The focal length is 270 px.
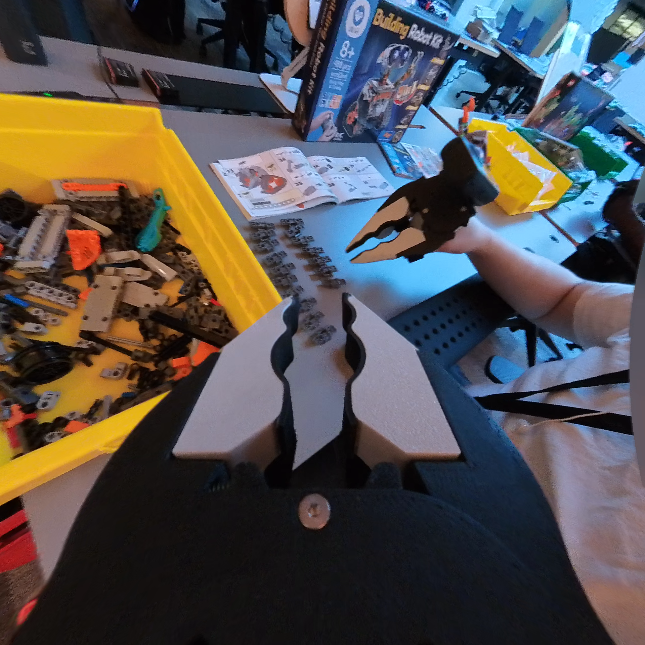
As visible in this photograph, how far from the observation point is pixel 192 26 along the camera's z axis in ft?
7.326

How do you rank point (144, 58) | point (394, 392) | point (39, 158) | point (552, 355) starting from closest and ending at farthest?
point (394, 392) → point (39, 158) → point (144, 58) → point (552, 355)

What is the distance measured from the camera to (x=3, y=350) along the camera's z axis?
218mm

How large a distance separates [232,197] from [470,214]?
329mm

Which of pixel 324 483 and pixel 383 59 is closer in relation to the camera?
pixel 324 483

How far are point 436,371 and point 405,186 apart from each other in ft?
1.099

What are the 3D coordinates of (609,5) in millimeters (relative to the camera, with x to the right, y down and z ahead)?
(3543, -3913, 3344)

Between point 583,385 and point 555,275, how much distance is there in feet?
0.679

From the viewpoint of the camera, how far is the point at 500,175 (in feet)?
2.444

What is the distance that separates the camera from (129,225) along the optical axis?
11.45 inches

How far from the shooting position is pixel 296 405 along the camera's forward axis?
0.288 m

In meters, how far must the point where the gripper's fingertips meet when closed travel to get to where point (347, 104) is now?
0.582

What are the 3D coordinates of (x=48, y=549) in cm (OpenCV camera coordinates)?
(-18.3, 15.2, 18.1)

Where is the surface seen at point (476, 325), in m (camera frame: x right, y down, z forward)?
(0.245, 0.005, 0.431)

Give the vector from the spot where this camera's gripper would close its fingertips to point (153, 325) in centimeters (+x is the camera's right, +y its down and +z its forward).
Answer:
(-16.4, 1.7, 11.1)

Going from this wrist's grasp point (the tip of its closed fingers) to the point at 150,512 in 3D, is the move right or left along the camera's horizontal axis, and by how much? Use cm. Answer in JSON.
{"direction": "left", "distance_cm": 3.4}

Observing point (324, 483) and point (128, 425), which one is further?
point (324, 483)

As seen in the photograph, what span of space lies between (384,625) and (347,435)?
26.6 cm

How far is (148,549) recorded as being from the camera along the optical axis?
0.045m

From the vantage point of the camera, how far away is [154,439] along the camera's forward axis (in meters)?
0.067

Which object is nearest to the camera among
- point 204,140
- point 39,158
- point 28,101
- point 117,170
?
point 28,101

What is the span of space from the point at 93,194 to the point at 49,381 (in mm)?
200

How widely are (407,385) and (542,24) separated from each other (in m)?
6.928

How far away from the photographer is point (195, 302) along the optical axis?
28.9cm

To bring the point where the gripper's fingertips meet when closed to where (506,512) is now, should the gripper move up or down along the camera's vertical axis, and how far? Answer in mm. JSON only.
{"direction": "down", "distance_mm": 52}

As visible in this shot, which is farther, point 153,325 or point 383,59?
point 383,59

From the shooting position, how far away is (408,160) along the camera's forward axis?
699 mm
